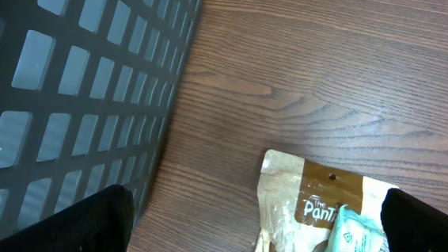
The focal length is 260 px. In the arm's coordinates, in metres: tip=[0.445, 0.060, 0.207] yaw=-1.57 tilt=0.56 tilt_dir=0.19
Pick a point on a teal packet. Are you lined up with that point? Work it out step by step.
Teal packet: at (358, 236)
Where the gripper would land: (272, 157)
Gap right in the picture ~ 0.084 m
Gap up in the picture ~ -0.071 m
Picture right, in the arm's axes = (cos(yaw), sin(yaw)) = (cos(-1.57), sin(-1.57)) = (0.001, -1.000)
Picture up, in the arm's axes = (-sin(yaw), cos(yaw)) = (1.000, 0.001)
Move = gap right * picture right + gap up * picture up = 0.084 * (0.001, -1.000) + (-0.071) * (1.000, 0.001) = (-0.071, -0.084) m
Goal = tip + move = (0.445, 0.060) + (-0.071, -0.084) = (0.374, -0.024) m
Distance to move = sqrt((-0.071)**2 + (-0.084)**2) = 0.110 m
Lined up (within 0.02 m)? 0.110 >= 0.02, so no
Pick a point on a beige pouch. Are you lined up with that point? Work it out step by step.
Beige pouch: at (305, 189)
Where the gripper would land: (272, 157)
Gap right in the picture ~ 0.035 m
Gap up in the picture ~ -0.030 m
Picture right, in the arm's axes = (cos(yaw), sin(yaw)) = (cos(-1.57), sin(-1.57)) = (0.001, -1.000)
Picture up, in the arm's axes = (-sin(yaw), cos(yaw)) = (1.000, 0.001)
Move = gap right * picture right + gap up * picture up = 0.035 * (0.001, -1.000) + (-0.030) * (1.000, 0.001) = (-0.030, -0.035) m
Goal = tip + move = (0.445, 0.060) + (-0.030, -0.035) = (0.415, 0.025) m
Distance to move = sqrt((-0.030)**2 + (-0.035)**2) = 0.046 m
Lined up (within 0.02 m)? 0.046 >= 0.02, so no
